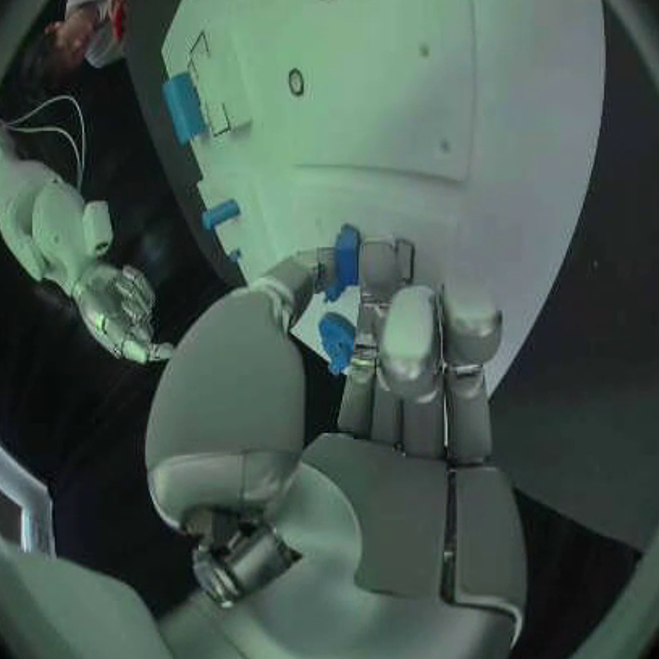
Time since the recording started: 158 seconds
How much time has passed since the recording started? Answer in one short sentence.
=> 158 seconds have passed since the recording started.
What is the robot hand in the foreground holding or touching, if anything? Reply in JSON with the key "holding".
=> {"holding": "a small blue object"}
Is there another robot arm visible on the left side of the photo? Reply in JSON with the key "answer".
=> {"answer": "yes"}
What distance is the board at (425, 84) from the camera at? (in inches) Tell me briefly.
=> It's 2.2 inches away.
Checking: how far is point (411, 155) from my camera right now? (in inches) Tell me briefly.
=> About 3.0 inches from the camera.
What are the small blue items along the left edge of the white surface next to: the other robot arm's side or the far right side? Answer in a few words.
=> The other robot arm's side
